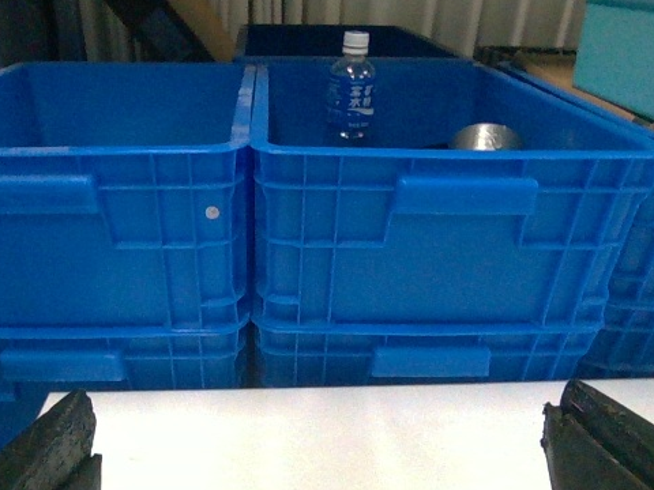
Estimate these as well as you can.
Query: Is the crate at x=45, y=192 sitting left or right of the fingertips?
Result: left
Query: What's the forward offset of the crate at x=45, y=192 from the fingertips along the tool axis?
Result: 11.6 inches
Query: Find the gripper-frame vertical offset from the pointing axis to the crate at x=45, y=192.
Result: down 2.7 inches
